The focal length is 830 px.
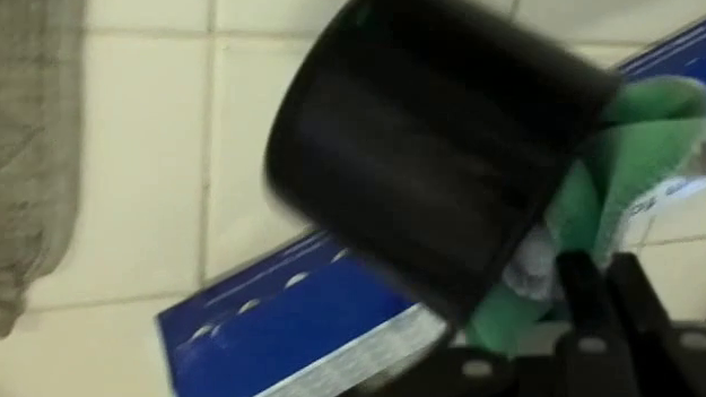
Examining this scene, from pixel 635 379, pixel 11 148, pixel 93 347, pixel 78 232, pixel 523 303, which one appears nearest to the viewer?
pixel 635 379

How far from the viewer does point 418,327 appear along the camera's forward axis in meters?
0.31

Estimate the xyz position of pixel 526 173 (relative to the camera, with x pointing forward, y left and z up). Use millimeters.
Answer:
(160, -34, 5)

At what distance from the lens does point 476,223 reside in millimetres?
163

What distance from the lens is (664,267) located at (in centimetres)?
44.3

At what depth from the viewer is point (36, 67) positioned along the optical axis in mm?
270

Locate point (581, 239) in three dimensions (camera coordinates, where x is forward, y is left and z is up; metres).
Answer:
(0.161, -0.045, -0.008)

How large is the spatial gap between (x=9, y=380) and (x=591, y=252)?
26.7 centimetres

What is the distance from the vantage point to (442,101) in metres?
0.17

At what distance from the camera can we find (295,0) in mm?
288

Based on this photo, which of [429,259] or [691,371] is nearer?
[691,371]

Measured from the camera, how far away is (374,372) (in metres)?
0.34

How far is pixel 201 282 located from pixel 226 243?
21 millimetres

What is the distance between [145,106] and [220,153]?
0.03 metres

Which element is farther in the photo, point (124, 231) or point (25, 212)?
point (124, 231)

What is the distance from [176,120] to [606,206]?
182 millimetres

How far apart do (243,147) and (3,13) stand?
0.300 ft

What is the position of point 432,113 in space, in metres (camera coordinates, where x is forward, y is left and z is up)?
(0.167, -0.016, 0.017)

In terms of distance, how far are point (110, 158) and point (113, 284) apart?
58 mm

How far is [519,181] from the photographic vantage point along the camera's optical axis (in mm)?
160

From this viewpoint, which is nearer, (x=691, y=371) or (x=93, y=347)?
(x=691, y=371)

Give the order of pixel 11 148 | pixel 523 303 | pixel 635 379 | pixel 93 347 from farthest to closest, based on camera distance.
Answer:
1. pixel 93 347
2. pixel 11 148
3. pixel 523 303
4. pixel 635 379

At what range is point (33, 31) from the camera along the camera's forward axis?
264 millimetres
